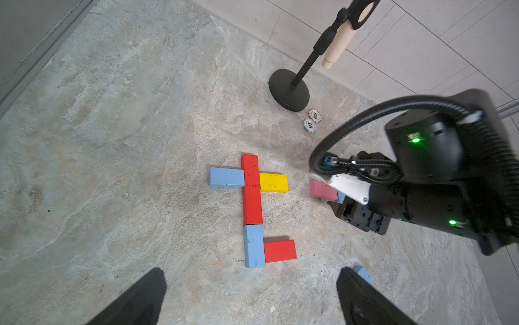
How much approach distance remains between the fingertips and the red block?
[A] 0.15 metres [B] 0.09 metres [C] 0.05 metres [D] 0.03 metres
[A]
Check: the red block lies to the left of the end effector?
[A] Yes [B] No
[B]
